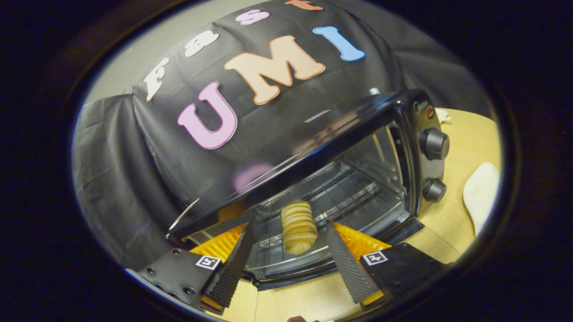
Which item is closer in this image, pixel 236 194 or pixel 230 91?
pixel 236 194

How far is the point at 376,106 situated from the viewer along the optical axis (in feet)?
0.350

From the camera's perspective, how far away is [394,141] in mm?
116

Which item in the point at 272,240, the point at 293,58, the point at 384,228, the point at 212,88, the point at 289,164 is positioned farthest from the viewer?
the point at 212,88

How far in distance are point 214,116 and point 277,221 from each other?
554mm

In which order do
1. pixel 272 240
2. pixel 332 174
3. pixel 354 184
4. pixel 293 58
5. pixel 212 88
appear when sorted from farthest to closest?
1. pixel 212 88
2. pixel 293 58
3. pixel 332 174
4. pixel 354 184
5. pixel 272 240

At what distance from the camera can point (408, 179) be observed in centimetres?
12.3

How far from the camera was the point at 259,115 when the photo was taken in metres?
0.548

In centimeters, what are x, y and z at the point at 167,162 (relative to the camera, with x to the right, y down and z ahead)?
(-70.2, -2.8, 62.2)

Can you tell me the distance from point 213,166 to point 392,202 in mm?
699

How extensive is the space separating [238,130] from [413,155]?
59.8cm

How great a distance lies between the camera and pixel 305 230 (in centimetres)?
17.6

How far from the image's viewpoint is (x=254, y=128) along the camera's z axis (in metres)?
0.570

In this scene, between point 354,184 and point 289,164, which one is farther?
point 354,184

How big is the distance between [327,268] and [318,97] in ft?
2.009

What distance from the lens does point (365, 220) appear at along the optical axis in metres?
0.205

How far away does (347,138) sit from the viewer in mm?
98

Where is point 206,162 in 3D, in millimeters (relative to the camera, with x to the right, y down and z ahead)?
(-405, -26, 628)

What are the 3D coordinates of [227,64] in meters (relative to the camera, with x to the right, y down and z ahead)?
(-0.275, -0.520, 0.441)

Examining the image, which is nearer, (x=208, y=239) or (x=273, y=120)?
(x=208, y=239)

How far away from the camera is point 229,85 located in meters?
0.487

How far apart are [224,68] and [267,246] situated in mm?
745

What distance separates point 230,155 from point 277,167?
0.575 metres
